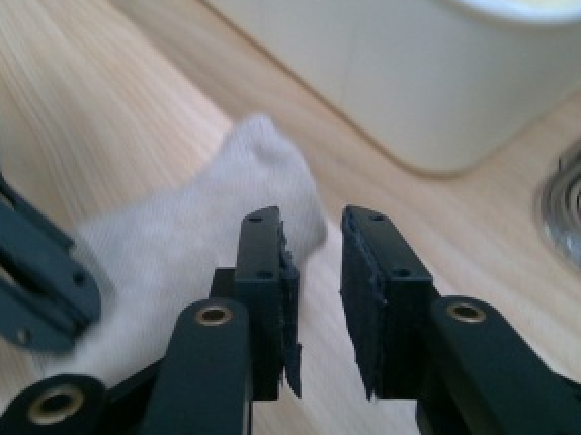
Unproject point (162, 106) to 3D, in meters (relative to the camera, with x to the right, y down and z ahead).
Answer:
(-0.058, -0.051, 0.199)

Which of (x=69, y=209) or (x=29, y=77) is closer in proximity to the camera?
(x=69, y=209)

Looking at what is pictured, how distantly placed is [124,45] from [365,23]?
0.13m

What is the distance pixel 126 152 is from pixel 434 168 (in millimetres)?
127

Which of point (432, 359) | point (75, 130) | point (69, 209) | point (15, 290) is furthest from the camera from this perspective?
point (75, 130)

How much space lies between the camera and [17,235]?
4.11 inches

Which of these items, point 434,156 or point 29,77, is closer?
point 434,156

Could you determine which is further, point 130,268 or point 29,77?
point 29,77

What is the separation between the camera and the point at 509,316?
6.05 inches

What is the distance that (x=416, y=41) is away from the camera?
0.14 meters

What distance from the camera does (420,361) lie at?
6.9 centimetres

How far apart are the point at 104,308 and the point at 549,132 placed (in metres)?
0.21

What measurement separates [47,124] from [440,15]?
162 millimetres

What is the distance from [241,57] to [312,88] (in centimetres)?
4.4

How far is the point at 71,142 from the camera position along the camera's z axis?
0.18 metres

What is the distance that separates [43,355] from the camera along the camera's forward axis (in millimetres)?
109

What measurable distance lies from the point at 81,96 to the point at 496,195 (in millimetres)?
188

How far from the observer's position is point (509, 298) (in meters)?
0.16

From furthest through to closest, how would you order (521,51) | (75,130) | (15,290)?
(75,130), (521,51), (15,290)

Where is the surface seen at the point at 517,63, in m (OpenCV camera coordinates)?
(0.068, -0.046, 0.133)

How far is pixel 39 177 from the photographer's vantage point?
0.561ft

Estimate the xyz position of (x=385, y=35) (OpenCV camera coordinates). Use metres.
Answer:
(0.033, -0.063, 0.152)

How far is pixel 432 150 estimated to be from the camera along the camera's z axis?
172mm
